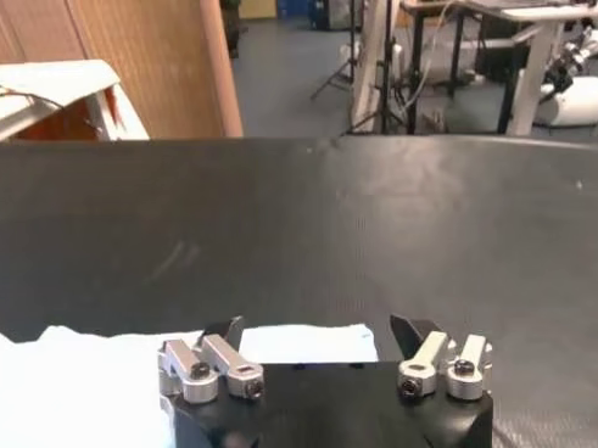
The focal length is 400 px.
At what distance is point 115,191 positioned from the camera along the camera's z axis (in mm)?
447

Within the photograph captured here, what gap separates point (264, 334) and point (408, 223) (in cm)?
16.9

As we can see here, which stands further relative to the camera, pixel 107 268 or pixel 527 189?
pixel 527 189

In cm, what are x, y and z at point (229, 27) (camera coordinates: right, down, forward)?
(-85.0, -240.2, 491.4)

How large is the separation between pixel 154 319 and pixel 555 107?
8.862 feet

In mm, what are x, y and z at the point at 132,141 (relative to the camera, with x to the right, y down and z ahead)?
(-235, -115, 564)

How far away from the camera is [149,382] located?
0.234m

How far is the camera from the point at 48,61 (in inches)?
71.21

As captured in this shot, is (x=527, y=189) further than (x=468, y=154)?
No

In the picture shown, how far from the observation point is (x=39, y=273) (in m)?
0.339

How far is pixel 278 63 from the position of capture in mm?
4261

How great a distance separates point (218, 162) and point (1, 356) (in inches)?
11.64

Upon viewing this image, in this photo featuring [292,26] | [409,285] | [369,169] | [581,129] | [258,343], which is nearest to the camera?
[258,343]

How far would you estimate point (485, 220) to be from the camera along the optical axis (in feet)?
1.145

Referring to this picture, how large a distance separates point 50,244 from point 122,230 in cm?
6.7

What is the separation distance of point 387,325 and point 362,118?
235.1 cm

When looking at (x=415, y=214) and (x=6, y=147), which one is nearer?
(x=415, y=214)

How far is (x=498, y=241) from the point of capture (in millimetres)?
326

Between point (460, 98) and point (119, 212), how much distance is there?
3119mm

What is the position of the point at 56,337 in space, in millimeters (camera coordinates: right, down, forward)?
(-165, 77, 269)

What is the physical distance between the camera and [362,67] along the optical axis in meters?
2.478

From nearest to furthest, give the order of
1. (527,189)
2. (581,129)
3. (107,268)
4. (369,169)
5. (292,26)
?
(107,268) < (527,189) < (369,169) < (581,129) < (292,26)

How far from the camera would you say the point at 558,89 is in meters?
1.551
